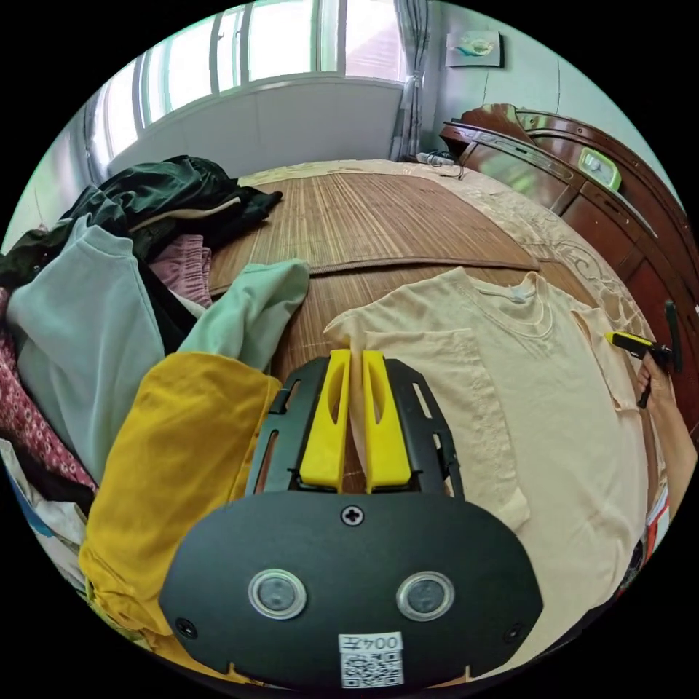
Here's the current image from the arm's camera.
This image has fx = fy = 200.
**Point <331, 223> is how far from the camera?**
Estimated at 42.0cm.

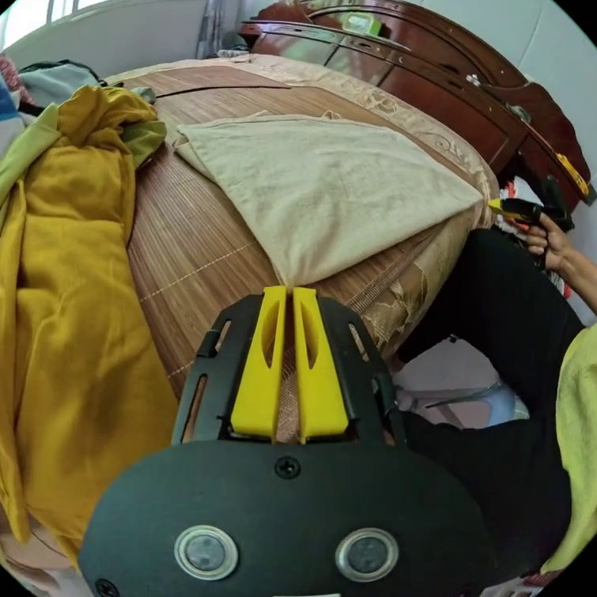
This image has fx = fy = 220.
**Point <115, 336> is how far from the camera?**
Estimated at 11.0cm.

